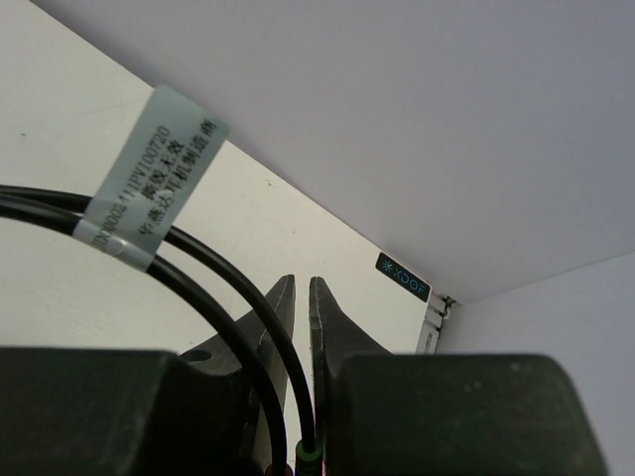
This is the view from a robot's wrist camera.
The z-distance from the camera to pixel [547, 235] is 49 centimeters.
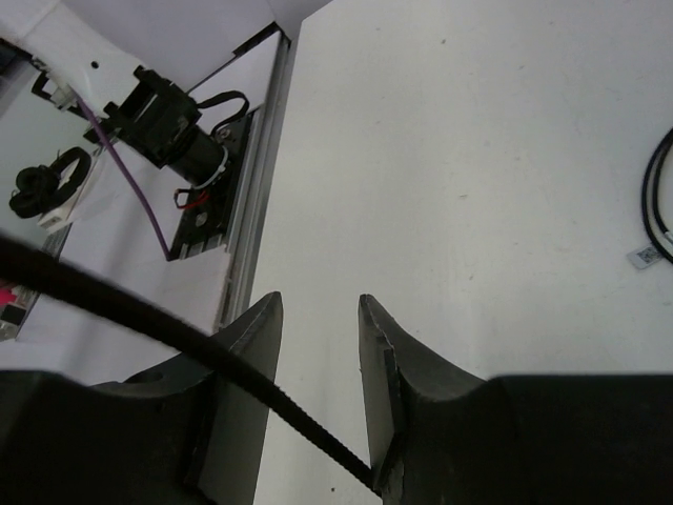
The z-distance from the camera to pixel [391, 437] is 8 centimeters.
